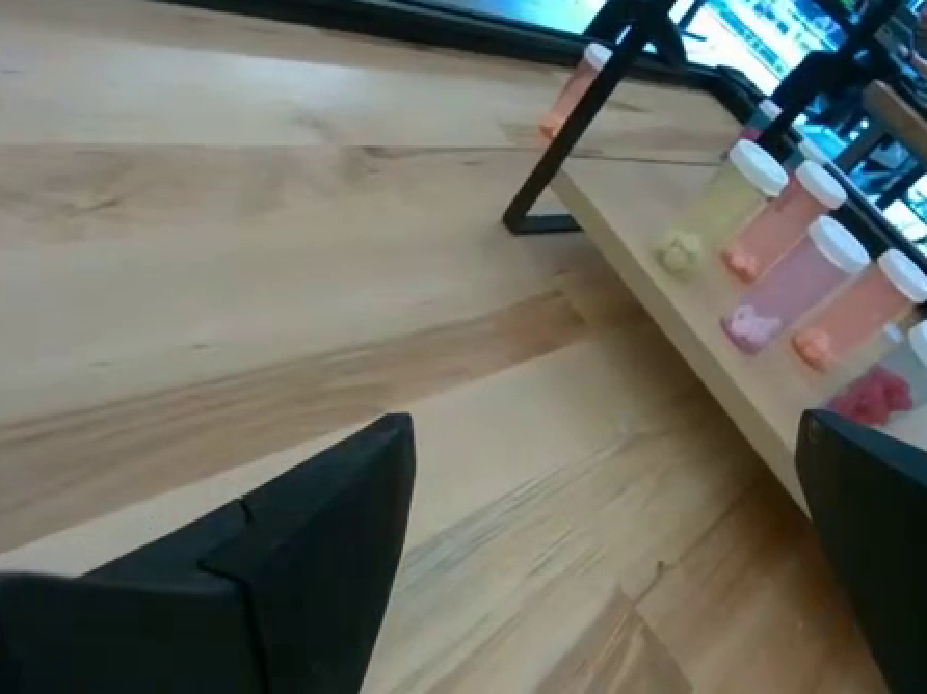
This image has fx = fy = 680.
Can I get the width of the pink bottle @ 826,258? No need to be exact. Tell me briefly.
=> 21 millimetres wide.
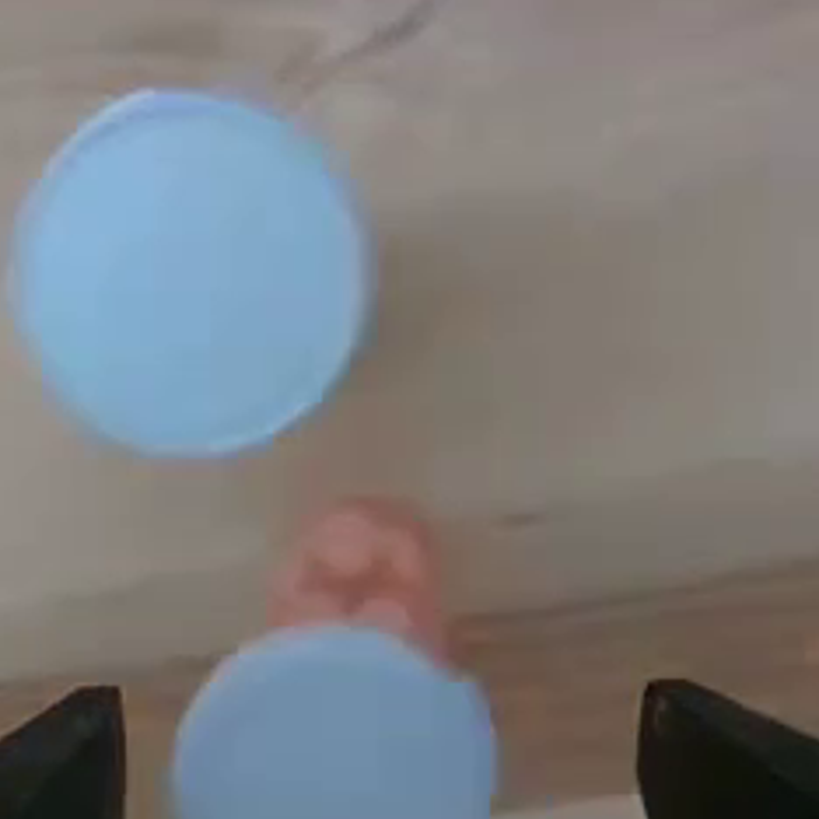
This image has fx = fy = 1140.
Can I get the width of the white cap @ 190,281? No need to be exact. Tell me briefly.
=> 26 millimetres wide.
